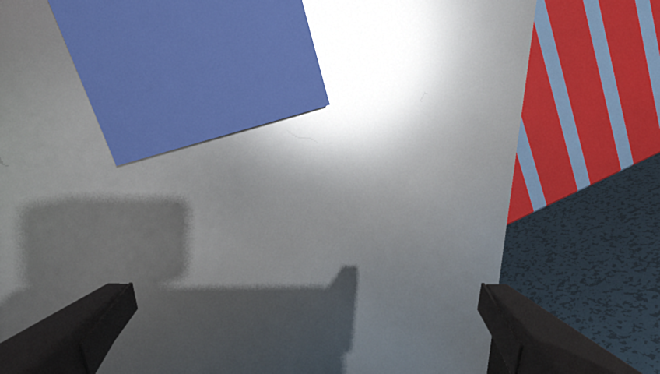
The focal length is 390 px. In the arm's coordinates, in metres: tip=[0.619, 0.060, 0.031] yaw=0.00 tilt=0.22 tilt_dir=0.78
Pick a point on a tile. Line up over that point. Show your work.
Tile: pixel (189, 68)
Where the gripper would land: (288, 206)
Offset right in the picture ≈ -0.046 m
Offset up in the picture ≈ 0.072 m
Picture right, in the arm's axes = (cos(yaw), sin(yaw)) = (cos(0.00), sin(0.00)) = (1.000, 0.000)
Picture up, in the arm's axes = (-sin(yaw), cos(yaw)) = (0.000, 1.000)
Move = offset right × picture right + offset up × picture up = -0.046 × (1.000, 0.000) + 0.072 × (0.000, 1.000) = (-0.046, 0.072) m
New position = tip + move = (0.619, 0.060) + (-0.046, 0.072) = (0.573, 0.132) m
Length of the move = √((-0.046)² + 0.072²) = 0.085 m
Already lined up (within 0.02 m)? 0.085 ≥ 0.02, so no
